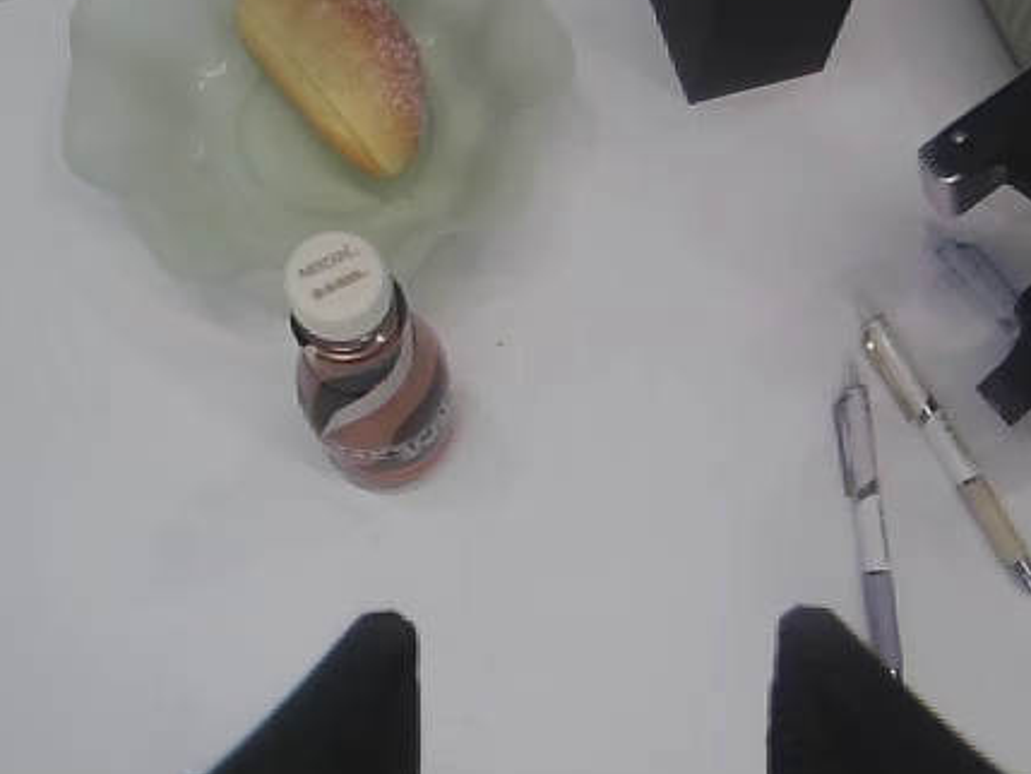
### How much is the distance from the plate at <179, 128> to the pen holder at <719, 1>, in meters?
0.251 m.

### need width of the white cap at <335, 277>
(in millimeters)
31 mm.

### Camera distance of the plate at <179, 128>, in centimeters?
54.7 cm.

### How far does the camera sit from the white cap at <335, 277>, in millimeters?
365 mm.

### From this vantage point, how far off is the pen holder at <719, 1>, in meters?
0.503 m.

